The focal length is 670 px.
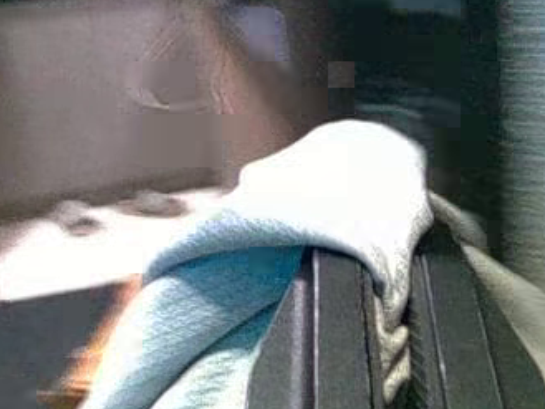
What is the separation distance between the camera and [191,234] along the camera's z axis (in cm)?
10.2

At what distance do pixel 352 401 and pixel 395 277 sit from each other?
0.061 ft

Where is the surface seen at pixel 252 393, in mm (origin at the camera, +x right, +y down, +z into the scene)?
(-2, 20, 75)

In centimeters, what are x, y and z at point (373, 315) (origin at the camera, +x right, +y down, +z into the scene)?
(1.2, 1.3, 8.0)

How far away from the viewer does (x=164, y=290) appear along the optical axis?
10.7cm

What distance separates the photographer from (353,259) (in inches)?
3.36

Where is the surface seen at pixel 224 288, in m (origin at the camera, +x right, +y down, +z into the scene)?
(-0.007, 0.013, 0.105)

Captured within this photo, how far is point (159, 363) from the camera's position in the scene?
0.106 m

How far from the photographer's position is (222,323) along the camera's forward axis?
0.105m

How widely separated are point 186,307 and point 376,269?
35 mm

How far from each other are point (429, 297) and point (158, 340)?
45 mm

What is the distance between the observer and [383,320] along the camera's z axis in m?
0.084

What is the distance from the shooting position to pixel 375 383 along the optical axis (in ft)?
0.239

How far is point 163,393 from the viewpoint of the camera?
10.6 centimetres

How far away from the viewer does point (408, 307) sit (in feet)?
0.283
